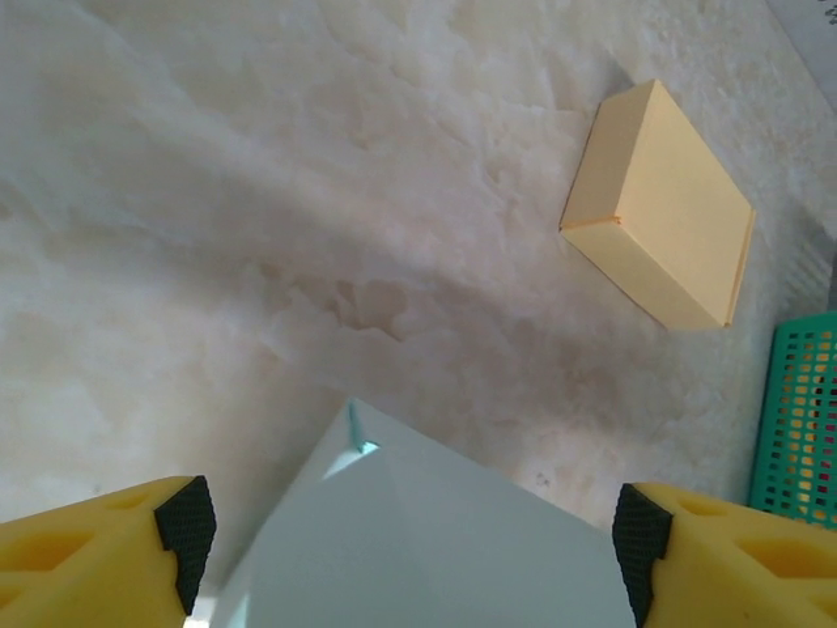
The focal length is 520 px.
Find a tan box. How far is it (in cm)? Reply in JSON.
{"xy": [658, 215], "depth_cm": 31.5}
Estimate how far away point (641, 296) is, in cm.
36.1
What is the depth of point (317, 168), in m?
0.231
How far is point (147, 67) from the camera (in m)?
0.191
